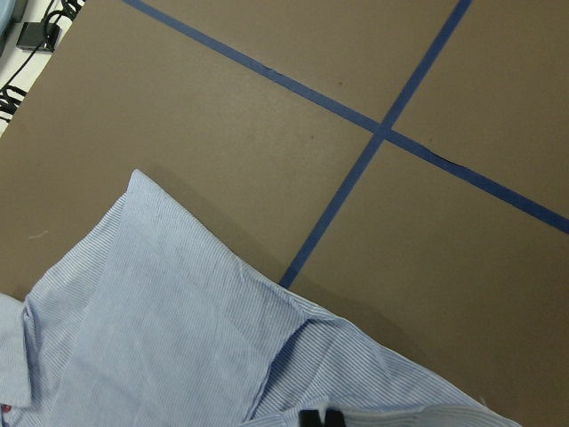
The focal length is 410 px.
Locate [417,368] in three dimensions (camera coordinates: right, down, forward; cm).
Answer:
(9.7, 11.5, 30.3)

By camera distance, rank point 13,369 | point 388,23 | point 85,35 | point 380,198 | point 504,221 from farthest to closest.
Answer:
point 85,35 > point 13,369 > point 388,23 > point 380,198 > point 504,221

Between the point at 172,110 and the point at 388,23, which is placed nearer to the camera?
the point at 388,23

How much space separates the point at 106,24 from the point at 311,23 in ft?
0.836

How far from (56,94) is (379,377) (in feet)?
1.526

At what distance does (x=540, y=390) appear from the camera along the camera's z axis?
0.911 feet

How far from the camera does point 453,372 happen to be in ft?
0.973

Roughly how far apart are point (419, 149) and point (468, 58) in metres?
0.086

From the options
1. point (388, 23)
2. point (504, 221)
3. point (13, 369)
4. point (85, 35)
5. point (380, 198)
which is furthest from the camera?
point (85, 35)

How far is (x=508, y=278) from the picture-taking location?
297 mm

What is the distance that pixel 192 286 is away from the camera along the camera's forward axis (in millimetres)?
366

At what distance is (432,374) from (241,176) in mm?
228

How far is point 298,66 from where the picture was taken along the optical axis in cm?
38.8

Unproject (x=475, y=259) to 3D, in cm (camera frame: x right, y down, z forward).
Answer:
(14.2, 3.5, 30.7)

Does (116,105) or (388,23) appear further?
(116,105)

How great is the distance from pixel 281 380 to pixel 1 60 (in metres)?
0.709

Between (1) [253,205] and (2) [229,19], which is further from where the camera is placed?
(2) [229,19]

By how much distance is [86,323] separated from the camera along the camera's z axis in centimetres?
40.1

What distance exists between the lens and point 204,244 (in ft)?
1.189

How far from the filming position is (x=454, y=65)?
341mm

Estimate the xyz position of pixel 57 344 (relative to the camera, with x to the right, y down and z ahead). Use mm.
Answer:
(-229, 133, 411)

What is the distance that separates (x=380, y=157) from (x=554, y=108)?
13.3cm

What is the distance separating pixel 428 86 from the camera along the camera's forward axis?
344 mm
